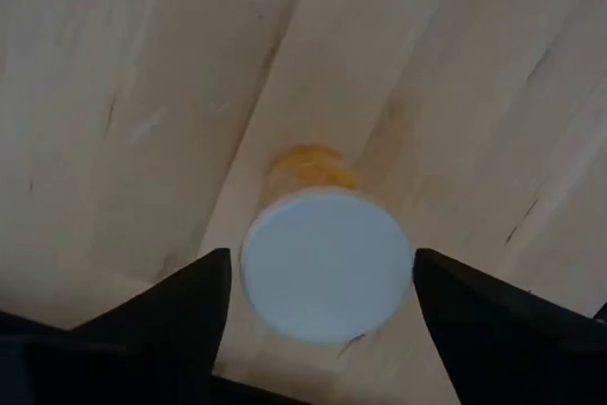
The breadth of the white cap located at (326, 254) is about 4.8cm.
